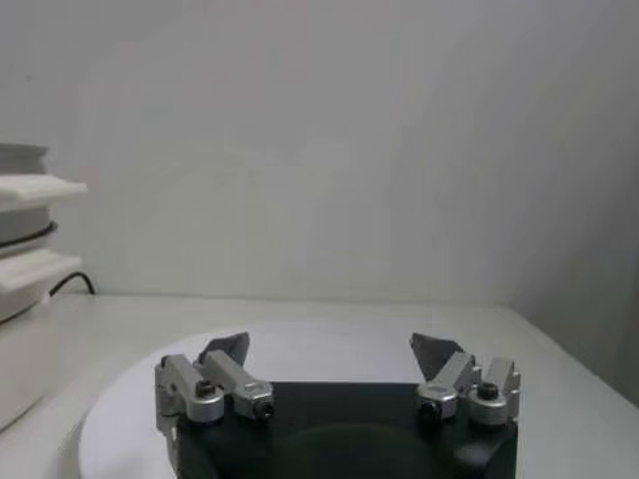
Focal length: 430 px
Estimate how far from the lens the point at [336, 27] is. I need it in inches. approx. 22.7in
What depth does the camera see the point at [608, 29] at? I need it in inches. approx. 22.3in
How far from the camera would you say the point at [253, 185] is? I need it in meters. approx. 0.626m
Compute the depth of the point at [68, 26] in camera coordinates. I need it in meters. approx. 0.595m
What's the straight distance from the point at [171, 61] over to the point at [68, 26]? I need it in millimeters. approx. 155mm
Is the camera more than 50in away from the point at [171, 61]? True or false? false
